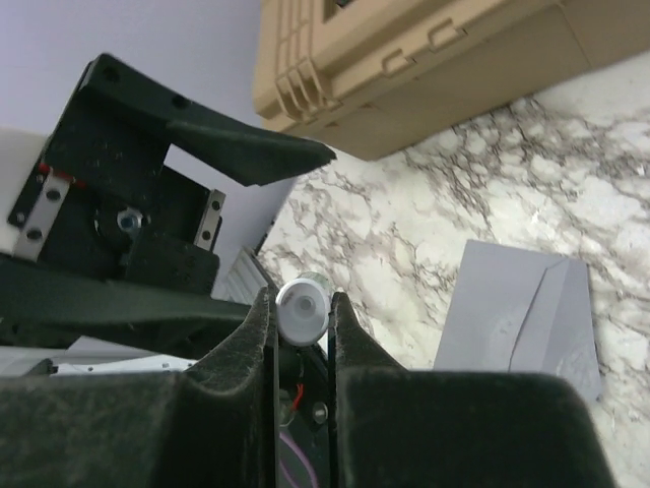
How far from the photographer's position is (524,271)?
0.420 m

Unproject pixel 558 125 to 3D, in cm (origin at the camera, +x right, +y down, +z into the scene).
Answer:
(24.8, -13.1, 42.6)

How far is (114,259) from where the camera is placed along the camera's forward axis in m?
0.205

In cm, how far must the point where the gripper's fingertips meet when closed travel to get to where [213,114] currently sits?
11.2

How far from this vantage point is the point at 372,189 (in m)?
0.602

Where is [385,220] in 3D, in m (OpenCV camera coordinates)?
(0.082, -0.038, 0.572)

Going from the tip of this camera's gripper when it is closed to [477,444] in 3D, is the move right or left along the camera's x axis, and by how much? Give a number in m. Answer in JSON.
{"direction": "right", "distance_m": 0.017}

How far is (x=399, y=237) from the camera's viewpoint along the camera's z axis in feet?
1.797

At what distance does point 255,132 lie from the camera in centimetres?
19.5

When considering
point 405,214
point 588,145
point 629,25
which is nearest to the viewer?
point 629,25

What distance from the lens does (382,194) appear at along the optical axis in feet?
1.924

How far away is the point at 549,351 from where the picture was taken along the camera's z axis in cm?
38.3

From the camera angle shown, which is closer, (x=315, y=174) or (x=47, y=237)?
(x=47, y=237)

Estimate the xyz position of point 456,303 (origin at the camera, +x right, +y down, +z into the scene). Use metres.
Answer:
(0.151, 0.067, 0.469)

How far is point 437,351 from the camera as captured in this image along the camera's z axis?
474 mm

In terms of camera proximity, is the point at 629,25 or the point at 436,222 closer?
the point at 629,25

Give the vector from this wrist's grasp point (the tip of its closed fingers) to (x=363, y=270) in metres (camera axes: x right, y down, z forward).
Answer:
(0.057, 0.016, 0.435)

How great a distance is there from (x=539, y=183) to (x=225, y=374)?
17.39 inches

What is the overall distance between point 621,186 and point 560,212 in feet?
0.184

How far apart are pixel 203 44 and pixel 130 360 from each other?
45.9 cm

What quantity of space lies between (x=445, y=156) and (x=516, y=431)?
1.731 ft

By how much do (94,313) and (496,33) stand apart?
34.9 cm

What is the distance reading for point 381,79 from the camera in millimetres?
382

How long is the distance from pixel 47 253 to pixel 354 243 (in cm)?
45.6

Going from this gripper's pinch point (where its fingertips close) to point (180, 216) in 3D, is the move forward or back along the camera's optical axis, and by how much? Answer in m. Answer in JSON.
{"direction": "forward", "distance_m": 0.087}

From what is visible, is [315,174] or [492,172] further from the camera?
[315,174]

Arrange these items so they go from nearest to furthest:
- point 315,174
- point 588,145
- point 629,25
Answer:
point 629,25, point 588,145, point 315,174
